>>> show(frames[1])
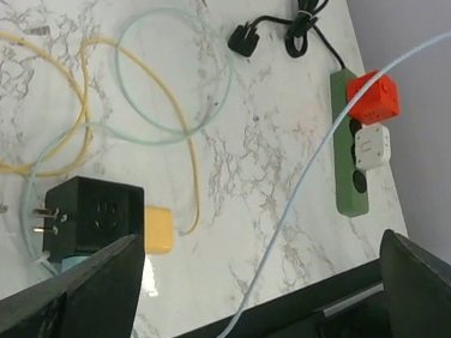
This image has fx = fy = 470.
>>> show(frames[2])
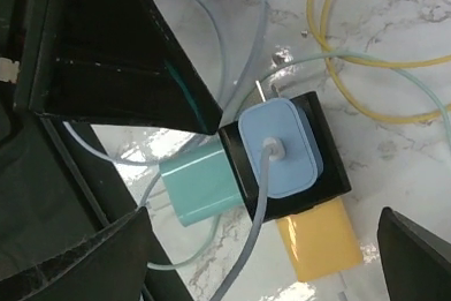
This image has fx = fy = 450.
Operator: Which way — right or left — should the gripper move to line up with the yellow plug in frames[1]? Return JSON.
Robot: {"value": "left"}
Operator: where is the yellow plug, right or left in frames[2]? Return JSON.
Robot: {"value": "right"}
